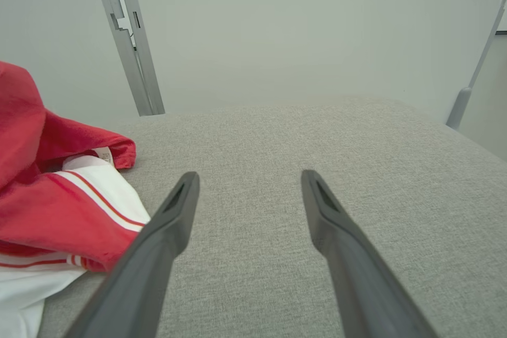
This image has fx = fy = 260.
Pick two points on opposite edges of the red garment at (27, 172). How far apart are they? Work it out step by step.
Physical span ≈ 15.7 cm
Opposite edges: (27, 267), (28, 72)
Apparent span = √((28 − 27)² + (267 − 72)²) = 195 px
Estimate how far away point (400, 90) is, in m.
0.780
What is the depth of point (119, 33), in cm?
61.4
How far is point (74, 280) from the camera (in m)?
0.178
